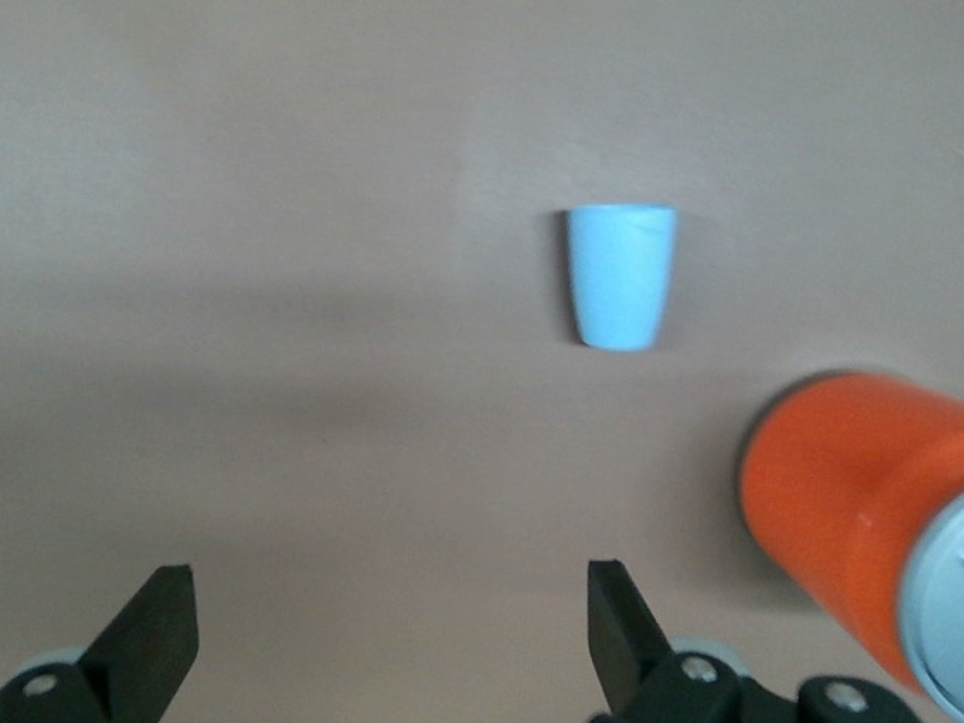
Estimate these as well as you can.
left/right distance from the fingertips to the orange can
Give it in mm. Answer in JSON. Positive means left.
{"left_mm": -283}
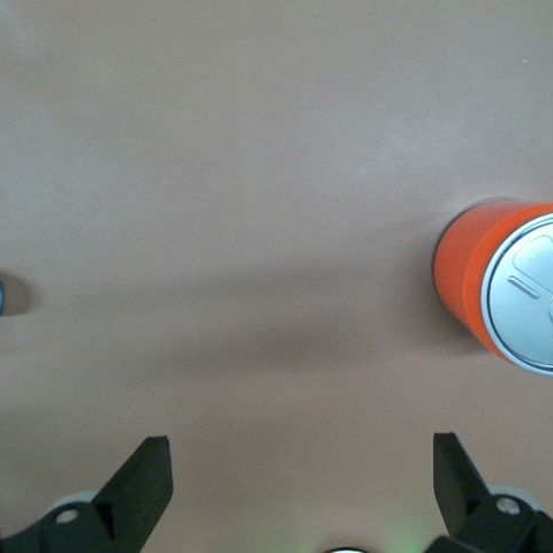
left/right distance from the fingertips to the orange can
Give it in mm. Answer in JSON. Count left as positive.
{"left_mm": -222}
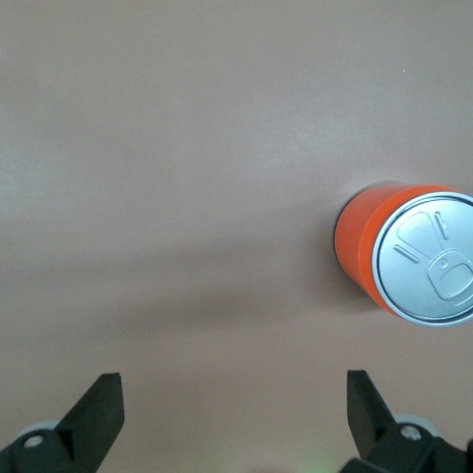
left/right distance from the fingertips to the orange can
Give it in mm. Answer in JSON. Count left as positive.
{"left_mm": -210}
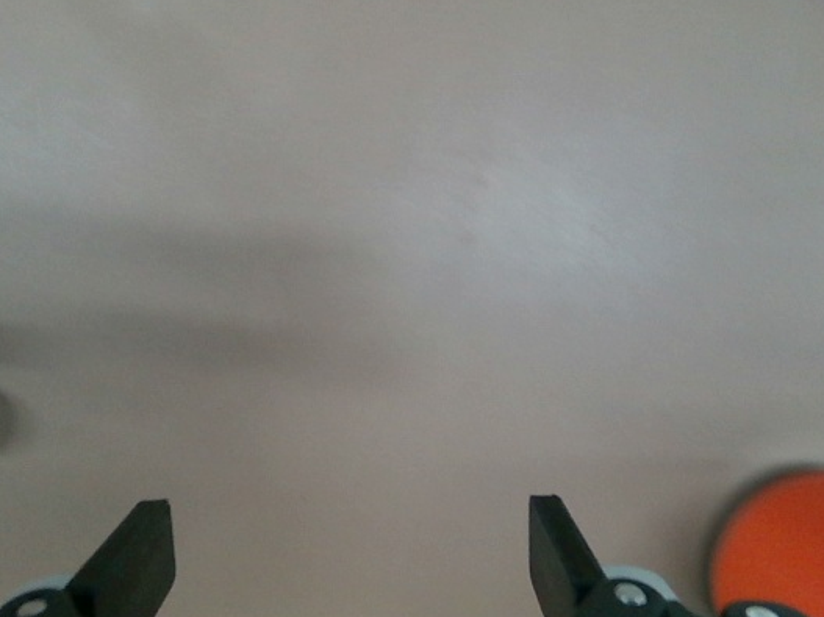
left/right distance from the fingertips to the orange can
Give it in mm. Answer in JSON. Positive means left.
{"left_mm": -314}
